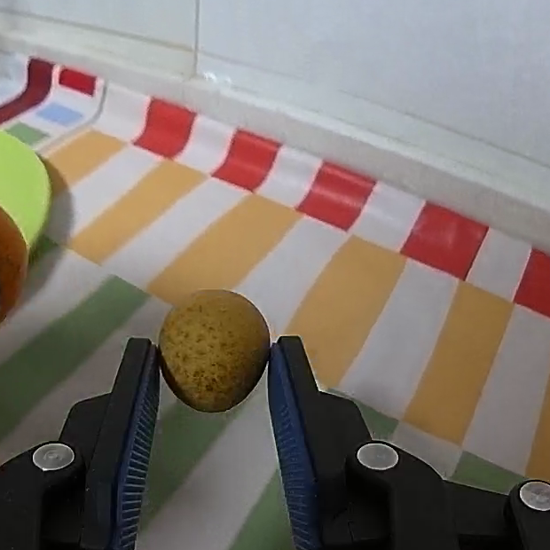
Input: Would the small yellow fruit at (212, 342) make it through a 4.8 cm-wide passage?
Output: yes
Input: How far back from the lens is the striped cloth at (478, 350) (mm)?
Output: roughly 250 mm
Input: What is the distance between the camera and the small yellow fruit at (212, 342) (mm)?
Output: roughly 111 mm
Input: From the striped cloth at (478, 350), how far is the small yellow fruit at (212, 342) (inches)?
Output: roughly 7.9 in
